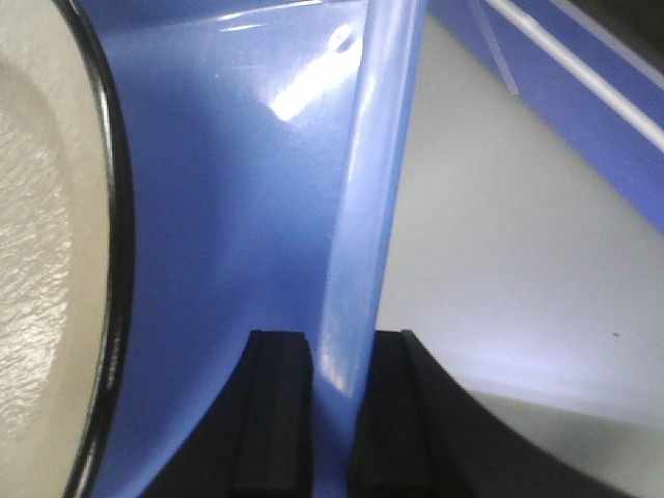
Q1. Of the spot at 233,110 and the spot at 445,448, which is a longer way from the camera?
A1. The spot at 233,110

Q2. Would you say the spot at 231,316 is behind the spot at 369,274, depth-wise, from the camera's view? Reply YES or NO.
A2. YES

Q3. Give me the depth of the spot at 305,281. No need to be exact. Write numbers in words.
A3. Fifteen centimetres

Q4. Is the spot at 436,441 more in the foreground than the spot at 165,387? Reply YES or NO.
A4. YES

